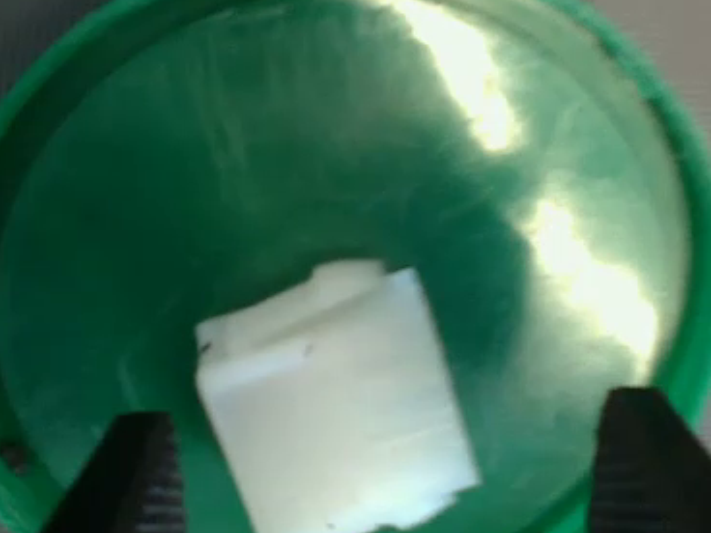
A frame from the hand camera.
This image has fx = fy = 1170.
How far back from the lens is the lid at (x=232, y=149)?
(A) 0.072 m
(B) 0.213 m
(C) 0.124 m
C
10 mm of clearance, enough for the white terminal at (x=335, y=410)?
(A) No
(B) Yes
A
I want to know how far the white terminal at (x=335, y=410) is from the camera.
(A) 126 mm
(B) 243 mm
A
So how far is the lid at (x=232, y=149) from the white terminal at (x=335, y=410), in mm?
30 mm
